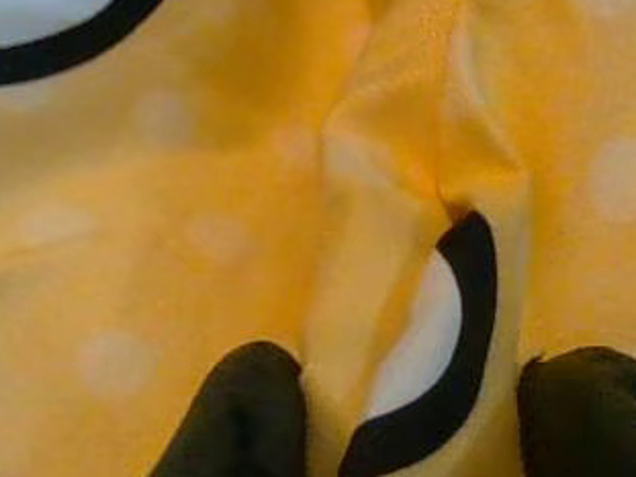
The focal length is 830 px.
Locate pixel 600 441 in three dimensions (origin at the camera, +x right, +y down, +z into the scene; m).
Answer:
(0.027, 0.019, 0.076)

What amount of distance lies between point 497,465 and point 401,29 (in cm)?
5.7

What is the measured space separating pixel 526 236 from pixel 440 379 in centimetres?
2.3

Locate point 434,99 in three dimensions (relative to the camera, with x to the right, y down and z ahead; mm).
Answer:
(14, -17, 103)

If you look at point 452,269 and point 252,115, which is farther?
point 252,115

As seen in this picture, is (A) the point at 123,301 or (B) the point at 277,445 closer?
(B) the point at 277,445

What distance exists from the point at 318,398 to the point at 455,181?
0.100 ft

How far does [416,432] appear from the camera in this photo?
85 mm

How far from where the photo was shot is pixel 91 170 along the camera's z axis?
0.421ft

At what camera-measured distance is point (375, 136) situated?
4.13 inches

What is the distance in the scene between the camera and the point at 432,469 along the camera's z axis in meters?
0.083

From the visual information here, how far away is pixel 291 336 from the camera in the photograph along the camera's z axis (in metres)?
0.120

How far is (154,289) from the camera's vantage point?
12.1 cm

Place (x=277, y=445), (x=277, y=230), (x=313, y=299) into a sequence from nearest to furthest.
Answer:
(x=277, y=445) < (x=313, y=299) < (x=277, y=230)

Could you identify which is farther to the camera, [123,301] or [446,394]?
[123,301]

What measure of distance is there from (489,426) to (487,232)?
0.072ft

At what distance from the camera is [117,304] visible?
0.391ft

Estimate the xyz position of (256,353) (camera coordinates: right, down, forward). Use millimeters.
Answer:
(-7, 14, 99)

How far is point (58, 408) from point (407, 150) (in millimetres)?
59

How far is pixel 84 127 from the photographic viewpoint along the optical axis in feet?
0.426

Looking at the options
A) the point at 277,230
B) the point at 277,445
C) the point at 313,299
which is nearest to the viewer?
the point at 277,445

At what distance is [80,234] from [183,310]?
0.062 feet

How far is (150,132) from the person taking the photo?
13.3cm
